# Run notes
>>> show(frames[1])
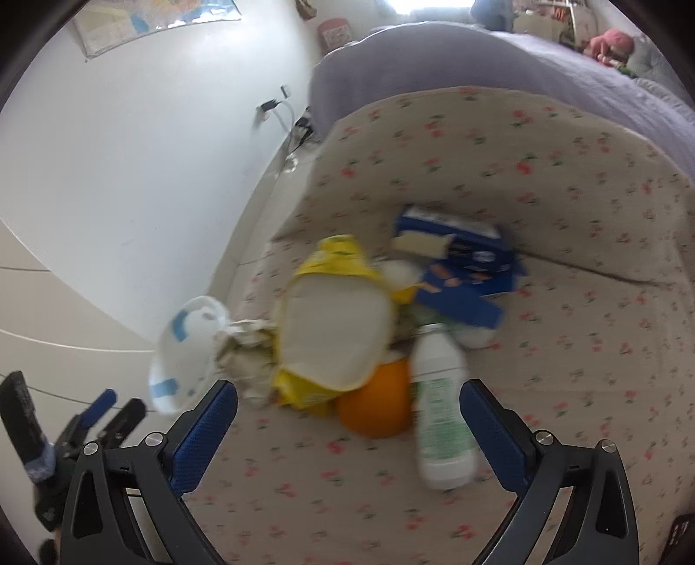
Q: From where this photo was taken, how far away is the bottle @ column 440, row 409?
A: about 6.1 inches
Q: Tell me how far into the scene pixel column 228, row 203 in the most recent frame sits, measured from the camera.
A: about 32.6 inches
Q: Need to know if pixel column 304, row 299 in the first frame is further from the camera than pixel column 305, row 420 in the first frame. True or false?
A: false
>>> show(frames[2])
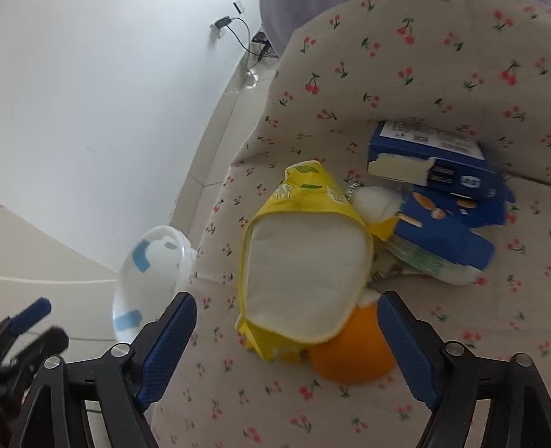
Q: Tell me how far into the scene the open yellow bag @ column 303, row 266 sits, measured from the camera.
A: about 5.8 inches
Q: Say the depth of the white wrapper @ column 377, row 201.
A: about 7.1 inches
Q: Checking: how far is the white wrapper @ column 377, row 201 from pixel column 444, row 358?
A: about 5.2 inches
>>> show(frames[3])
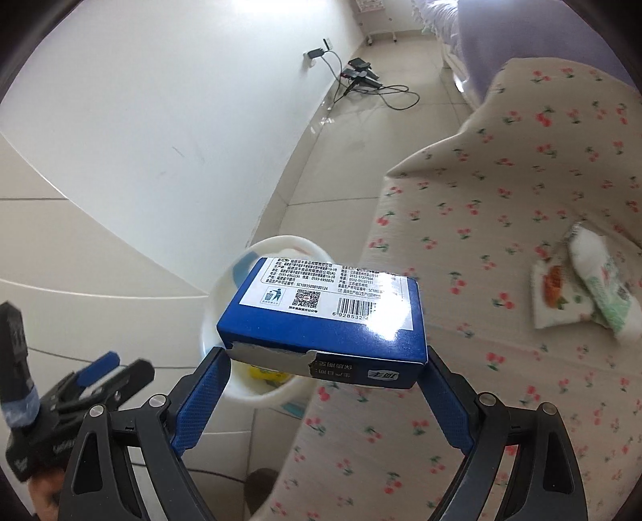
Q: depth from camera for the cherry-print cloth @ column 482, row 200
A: about 7.3 inches
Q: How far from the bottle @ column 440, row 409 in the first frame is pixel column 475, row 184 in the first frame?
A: about 6.6 inches
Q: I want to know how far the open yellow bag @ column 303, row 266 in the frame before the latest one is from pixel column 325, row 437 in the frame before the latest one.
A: about 5.4 inches
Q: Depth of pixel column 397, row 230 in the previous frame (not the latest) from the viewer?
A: about 6.0 inches
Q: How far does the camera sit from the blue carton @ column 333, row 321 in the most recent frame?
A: about 4.1 inches
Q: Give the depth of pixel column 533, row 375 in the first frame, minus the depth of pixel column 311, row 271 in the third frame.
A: 1.8 inches
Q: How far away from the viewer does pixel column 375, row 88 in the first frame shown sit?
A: about 7.0 inches
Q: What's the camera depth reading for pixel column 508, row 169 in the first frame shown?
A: about 6.2 inches
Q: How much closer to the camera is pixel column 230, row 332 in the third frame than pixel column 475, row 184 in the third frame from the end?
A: 3.2 inches
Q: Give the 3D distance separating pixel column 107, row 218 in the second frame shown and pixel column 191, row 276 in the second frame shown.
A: about 17.6 inches
